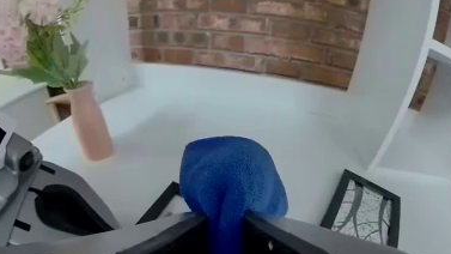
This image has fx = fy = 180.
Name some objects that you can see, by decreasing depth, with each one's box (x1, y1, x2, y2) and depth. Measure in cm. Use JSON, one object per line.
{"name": "pink vase", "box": [66, 83, 112, 161], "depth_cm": 24.9}
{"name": "black picture frame", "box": [136, 181, 179, 225], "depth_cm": 23.0}

